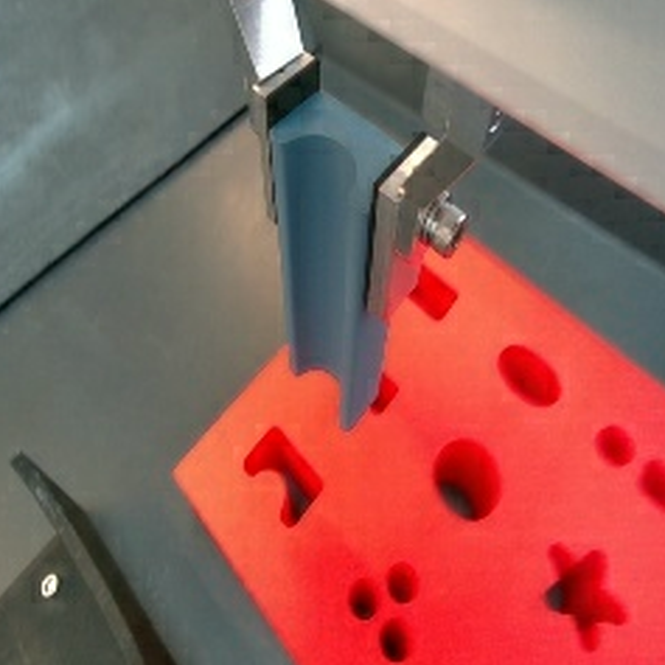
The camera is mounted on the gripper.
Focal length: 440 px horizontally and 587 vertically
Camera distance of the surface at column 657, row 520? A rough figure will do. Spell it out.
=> Twenty-three centimetres
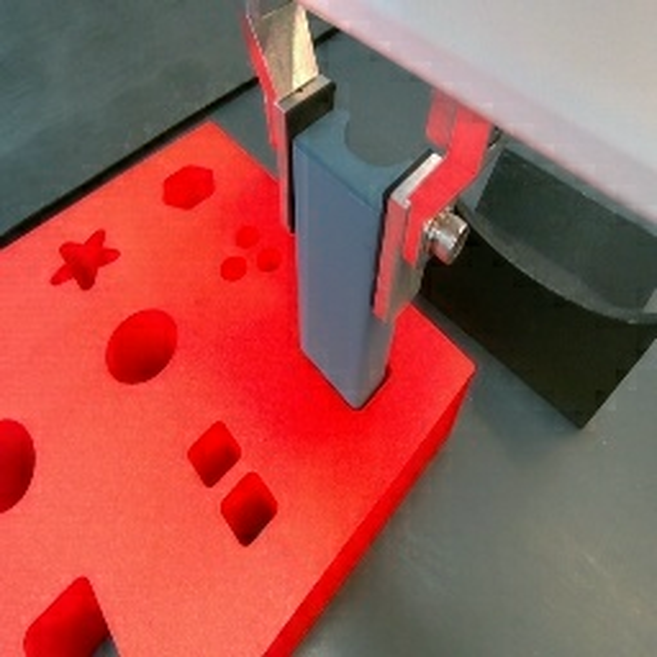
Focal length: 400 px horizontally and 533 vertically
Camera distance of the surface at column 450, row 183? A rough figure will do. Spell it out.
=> Ten centimetres
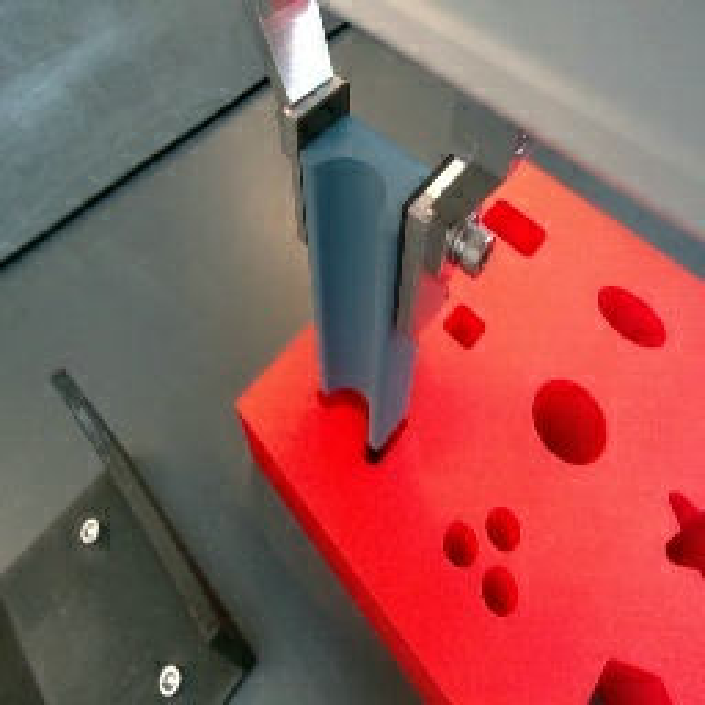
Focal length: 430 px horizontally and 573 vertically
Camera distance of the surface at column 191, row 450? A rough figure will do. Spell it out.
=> Twenty-six centimetres
